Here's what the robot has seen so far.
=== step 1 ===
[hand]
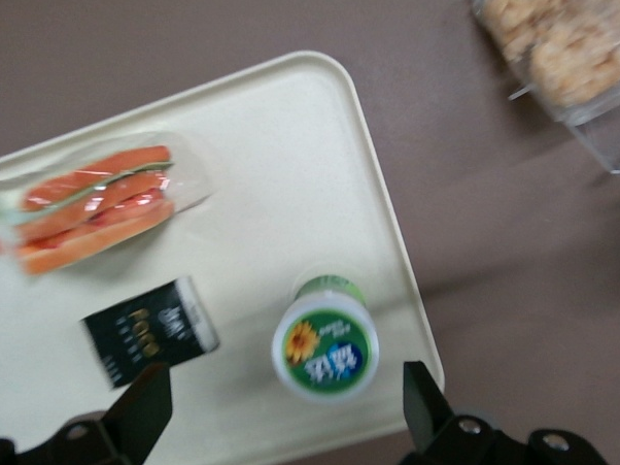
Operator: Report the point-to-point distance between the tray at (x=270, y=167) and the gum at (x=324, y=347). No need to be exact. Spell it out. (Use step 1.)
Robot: One hundred thirty-seven millimetres.
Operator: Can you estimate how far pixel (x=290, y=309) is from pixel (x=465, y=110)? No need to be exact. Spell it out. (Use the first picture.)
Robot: One hundred eighty millimetres.
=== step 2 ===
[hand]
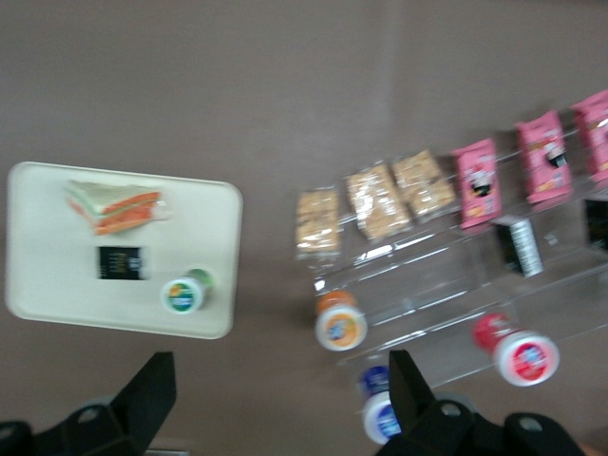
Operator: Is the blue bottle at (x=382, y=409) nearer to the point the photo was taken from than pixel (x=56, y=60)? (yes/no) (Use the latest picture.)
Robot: Yes.
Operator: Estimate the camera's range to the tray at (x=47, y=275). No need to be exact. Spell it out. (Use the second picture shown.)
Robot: Six hundred twenty-two millimetres.
